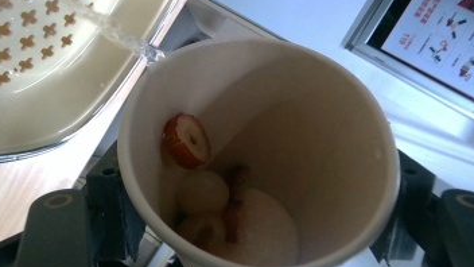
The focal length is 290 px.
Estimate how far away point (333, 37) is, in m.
1.379
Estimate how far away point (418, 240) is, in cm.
7.2
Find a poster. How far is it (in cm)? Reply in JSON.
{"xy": [447, 35], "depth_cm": 127.9}
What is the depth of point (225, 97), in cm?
11.6
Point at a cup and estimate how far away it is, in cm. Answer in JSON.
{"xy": [271, 96], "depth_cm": 11.4}
